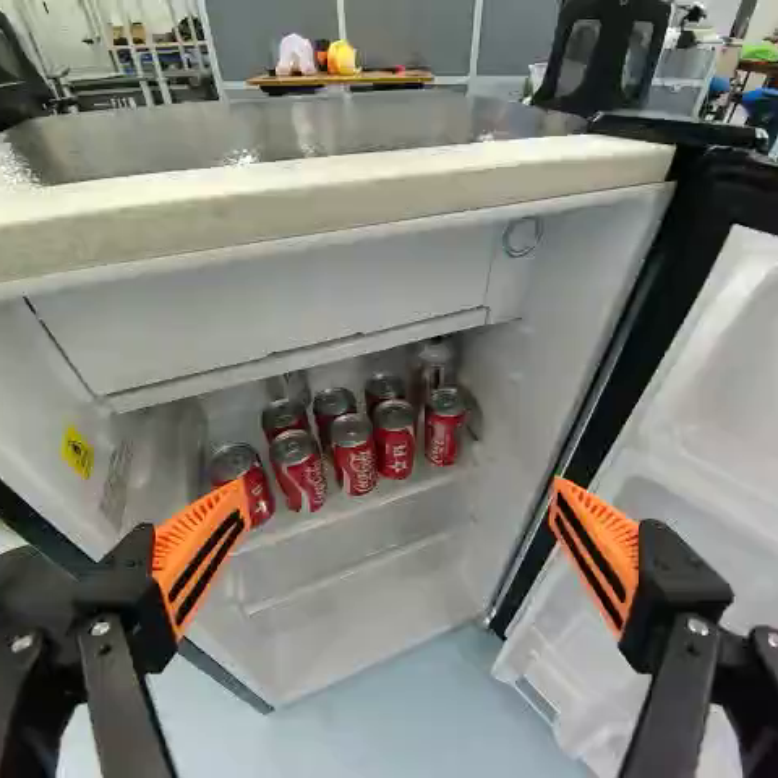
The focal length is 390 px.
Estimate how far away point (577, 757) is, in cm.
57.8
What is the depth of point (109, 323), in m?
0.25
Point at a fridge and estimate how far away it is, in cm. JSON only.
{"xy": [668, 316], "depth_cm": 27.4}
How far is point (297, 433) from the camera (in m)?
0.46
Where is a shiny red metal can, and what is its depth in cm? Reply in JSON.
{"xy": [234, 461], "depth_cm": 43.4}
